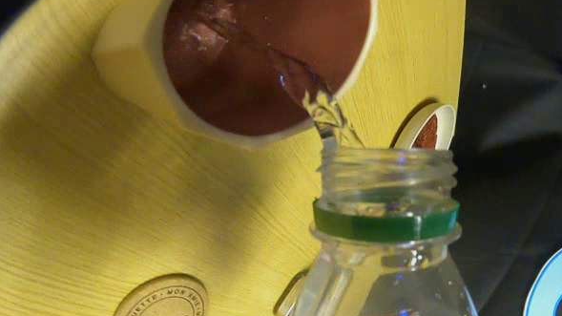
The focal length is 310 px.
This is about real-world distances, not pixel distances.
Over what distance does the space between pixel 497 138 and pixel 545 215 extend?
10.16 inches

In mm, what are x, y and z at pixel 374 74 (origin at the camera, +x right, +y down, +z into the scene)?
(107, -125, 375)

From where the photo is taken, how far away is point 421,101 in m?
0.490

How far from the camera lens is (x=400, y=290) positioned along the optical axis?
6.8 cm

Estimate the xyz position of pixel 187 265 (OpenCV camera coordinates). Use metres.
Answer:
(-0.090, 0.102, 0.261)

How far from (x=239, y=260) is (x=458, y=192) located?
1.652 ft

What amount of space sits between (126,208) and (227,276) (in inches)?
6.04

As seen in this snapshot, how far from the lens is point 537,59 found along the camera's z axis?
64.9 cm

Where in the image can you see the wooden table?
[55,198]

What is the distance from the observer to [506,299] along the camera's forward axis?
1.313 ft

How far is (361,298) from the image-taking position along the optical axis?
7.0 centimetres

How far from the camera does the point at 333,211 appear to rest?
7.9 cm

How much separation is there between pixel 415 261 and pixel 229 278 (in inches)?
11.02

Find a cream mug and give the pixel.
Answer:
(246, 26)

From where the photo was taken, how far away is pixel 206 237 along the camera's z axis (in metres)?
0.272

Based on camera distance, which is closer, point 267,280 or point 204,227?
point 204,227

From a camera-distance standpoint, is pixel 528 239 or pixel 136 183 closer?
pixel 136 183

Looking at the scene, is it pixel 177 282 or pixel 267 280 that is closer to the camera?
pixel 177 282

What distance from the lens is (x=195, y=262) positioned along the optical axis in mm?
267
